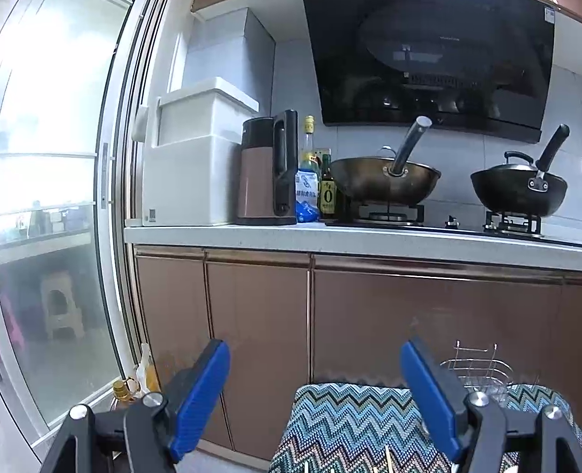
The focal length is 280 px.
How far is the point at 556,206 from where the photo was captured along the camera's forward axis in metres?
0.516

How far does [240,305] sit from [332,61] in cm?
83.4

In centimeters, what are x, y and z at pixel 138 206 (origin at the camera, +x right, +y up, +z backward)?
(-50.8, 10.9, -83.7)

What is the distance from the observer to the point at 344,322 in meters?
0.549

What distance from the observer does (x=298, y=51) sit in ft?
3.559

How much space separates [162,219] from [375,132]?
82.5cm

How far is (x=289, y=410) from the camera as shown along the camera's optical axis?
2.042ft

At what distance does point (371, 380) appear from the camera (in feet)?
1.785

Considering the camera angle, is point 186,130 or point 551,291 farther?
point 186,130

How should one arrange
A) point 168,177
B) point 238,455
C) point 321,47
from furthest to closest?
point 321,47, point 238,455, point 168,177

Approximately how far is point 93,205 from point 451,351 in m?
1.083

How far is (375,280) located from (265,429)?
53.4cm

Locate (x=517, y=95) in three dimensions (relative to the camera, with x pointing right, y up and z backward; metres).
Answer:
(0.787, 0.546, -0.678)

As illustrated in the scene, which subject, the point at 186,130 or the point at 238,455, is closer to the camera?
the point at 186,130

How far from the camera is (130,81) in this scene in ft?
2.744

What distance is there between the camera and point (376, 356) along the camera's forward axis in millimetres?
535

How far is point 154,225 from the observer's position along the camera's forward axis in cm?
68.9

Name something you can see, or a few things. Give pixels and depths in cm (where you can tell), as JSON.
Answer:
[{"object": "glass sliding door", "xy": [44, 214]}, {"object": "zigzag-patterned cloth", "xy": [347, 425], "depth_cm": 41.7}, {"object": "wire rack", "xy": [481, 373]}]
